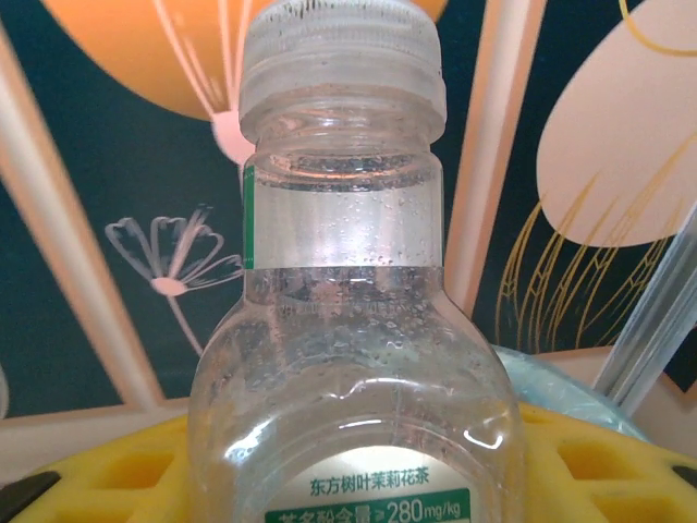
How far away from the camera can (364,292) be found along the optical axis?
80mm

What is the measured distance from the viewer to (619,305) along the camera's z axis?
0.505 metres

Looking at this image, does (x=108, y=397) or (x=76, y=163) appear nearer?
(x=76, y=163)

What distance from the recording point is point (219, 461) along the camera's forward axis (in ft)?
0.214

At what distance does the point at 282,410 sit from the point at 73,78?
31.1cm

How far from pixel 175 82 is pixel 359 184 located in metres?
0.263

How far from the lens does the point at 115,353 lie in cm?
43.5

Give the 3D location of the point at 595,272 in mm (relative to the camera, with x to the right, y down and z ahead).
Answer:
(269, 7, 465)

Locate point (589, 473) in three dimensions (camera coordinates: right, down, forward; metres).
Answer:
(0.040, 0.034, 0.071)

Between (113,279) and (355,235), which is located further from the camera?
(113,279)

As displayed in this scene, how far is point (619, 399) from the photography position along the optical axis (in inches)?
22.22

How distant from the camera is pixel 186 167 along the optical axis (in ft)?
1.078

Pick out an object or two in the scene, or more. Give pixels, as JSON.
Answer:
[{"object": "clear plastic bottle", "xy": [346, 294]}]

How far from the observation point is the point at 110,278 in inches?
14.92

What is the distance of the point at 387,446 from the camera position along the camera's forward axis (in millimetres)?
62

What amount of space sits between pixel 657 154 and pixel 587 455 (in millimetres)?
415

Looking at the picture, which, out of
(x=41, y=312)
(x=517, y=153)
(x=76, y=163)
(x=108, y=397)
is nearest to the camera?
(x=76, y=163)

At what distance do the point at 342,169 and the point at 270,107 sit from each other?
0.058 feet
